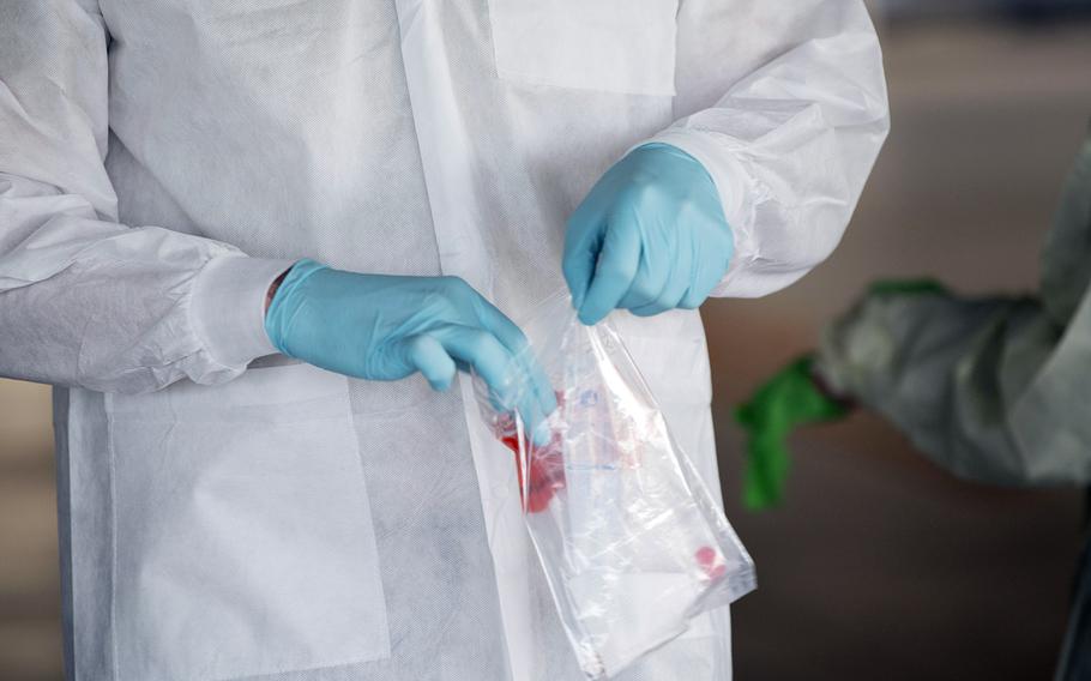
### How far does the blue latex glove @ column 407, row 332 lie from the point of view of this shot? Tell me briefly.
Looks like 0.995m.

